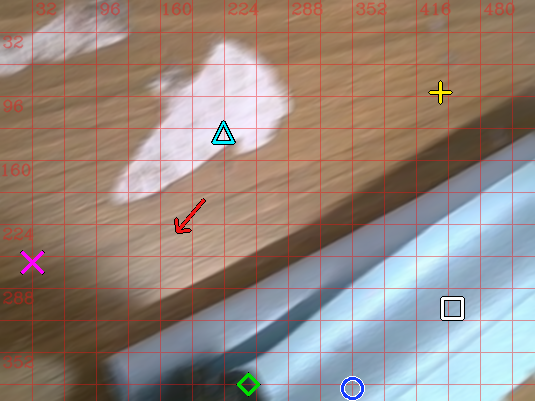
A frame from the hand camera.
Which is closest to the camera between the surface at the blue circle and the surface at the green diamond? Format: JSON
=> {"result": "surface at the green diamond"}
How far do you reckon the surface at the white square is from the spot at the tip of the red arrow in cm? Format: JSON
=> {"result_cm": 5.6}
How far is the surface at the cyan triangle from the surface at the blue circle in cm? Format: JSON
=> {"result_cm": 5.0}
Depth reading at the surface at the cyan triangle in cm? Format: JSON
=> {"result_cm": 10.1}
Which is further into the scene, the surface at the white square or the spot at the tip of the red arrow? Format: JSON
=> {"result": "surface at the white square"}
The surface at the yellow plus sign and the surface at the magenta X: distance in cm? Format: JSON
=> {"result_cm": 8.6}
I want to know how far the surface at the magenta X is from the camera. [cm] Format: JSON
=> {"result_cm": 8.6}
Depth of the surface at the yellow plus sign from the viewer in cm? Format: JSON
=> {"result_cm": 12.9}
